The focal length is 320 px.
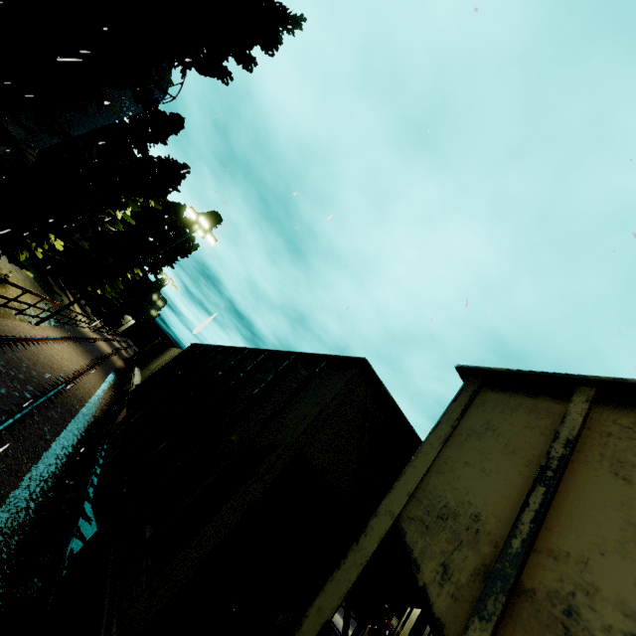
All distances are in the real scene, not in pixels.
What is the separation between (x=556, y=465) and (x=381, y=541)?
94cm

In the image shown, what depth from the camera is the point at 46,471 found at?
652 cm

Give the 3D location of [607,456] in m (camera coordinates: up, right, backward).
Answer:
(-0.62, 1.29, -1.41)

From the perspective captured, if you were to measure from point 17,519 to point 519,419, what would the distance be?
22.9 feet

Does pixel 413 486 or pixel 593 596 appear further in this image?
pixel 413 486

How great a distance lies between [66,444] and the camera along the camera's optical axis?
27.1 ft

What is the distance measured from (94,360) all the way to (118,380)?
296 cm

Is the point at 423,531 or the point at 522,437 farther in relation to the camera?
the point at 522,437

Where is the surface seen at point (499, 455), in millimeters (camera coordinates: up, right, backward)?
(-738, 972, -1705)

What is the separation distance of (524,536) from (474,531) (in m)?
0.22

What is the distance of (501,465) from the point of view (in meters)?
1.65

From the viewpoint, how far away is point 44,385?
998 cm

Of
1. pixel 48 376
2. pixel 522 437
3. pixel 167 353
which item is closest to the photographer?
pixel 522 437

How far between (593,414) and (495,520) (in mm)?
734

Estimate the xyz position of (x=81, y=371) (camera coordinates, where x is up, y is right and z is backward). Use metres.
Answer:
(-2.61, -11.57, -15.59)

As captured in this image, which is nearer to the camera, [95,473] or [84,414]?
[95,473]

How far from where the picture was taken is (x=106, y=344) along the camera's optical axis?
38.8 metres

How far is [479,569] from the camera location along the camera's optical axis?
134 centimetres

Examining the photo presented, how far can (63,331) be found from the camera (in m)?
20.6

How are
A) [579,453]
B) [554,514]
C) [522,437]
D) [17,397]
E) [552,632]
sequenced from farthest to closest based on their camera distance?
[17,397] > [522,437] > [579,453] > [554,514] > [552,632]

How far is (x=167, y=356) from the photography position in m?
18.7

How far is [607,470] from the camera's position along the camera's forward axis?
4.50 ft

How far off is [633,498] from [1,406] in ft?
32.1
